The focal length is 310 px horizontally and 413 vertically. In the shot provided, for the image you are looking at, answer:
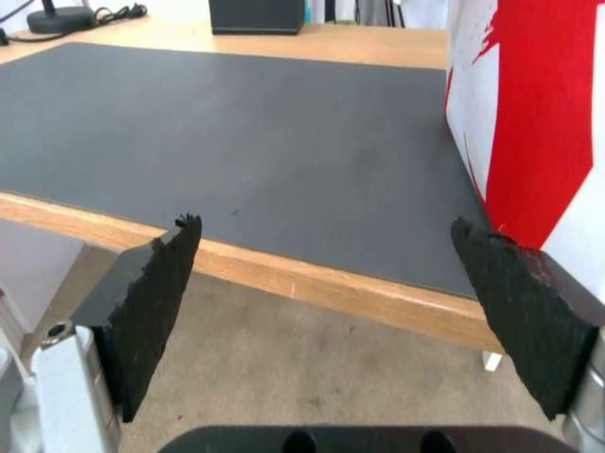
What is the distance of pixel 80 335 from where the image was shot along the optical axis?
0.075m

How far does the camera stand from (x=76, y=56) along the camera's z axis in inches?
23.91

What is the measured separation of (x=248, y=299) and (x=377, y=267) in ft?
3.770

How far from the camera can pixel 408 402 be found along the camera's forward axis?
1.054 metres

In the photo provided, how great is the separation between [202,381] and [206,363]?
2.14 inches

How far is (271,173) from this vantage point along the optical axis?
336 mm

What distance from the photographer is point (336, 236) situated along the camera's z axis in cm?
27.1

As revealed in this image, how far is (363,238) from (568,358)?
0.626 ft

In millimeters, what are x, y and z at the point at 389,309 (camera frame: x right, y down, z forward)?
(67, 48, 239)

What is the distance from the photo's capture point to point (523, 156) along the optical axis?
0.200 meters

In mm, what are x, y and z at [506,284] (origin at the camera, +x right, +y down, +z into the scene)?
(67, 14, 101)

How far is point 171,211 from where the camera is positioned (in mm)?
295

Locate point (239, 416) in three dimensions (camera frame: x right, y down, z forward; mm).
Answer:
(-212, 474, 1021)

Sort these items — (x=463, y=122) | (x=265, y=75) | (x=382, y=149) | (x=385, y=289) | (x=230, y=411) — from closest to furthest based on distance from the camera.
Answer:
1. (x=385, y=289)
2. (x=463, y=122)
3. (x=382, y=149)
4. (x=265, y=75)
5. (x=230, y=411)

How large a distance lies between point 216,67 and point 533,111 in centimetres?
50.3

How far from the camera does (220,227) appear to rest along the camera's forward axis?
0.922ft

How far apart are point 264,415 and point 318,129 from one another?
0.862 meters

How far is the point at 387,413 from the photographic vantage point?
3.399ft

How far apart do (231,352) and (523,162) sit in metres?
1.134

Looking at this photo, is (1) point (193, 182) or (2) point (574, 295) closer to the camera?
(2) point (574, 295)

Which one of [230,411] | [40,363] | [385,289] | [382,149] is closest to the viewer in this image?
[40,363]

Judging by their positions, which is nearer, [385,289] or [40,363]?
[40,363]

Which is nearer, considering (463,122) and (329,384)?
(463,122)
